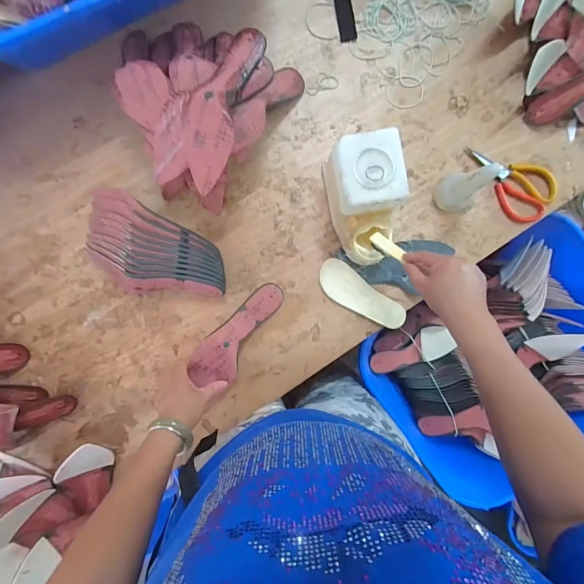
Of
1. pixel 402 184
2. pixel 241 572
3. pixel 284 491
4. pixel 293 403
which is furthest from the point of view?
pixel 293 403

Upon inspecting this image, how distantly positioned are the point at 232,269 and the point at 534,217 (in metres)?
0.601

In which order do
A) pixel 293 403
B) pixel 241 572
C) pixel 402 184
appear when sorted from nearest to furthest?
pixel 241 572
pixel 402 184
pixel 293 403

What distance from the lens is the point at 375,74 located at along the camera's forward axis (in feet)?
2.045

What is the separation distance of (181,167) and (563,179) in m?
0.712

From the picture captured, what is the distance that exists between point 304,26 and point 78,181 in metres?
0.518

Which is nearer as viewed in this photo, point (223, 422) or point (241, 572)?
point (241, 572)

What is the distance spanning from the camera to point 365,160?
50.7cm

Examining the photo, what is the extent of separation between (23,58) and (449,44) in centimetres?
73.7

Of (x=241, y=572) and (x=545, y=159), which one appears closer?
(x=241, y=572)

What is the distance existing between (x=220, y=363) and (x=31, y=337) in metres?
0.361

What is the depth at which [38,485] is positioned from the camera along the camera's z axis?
552 millimetres

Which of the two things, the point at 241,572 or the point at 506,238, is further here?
the point at 506,238

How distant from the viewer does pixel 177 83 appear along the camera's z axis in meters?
0.507

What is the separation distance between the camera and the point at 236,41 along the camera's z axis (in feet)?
1.647

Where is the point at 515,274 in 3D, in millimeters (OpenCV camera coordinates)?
(504, -41, 733)

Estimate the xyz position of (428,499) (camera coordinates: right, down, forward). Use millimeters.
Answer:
(101, 154, 240)

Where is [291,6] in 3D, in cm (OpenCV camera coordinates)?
(-0.1, -54.0, 61.3)

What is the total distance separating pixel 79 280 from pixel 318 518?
59.3 centimetres

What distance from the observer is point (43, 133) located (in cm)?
59.7

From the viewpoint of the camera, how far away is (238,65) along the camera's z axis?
49.6 cm

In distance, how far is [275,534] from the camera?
0.677 feet

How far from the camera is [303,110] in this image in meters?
0.621
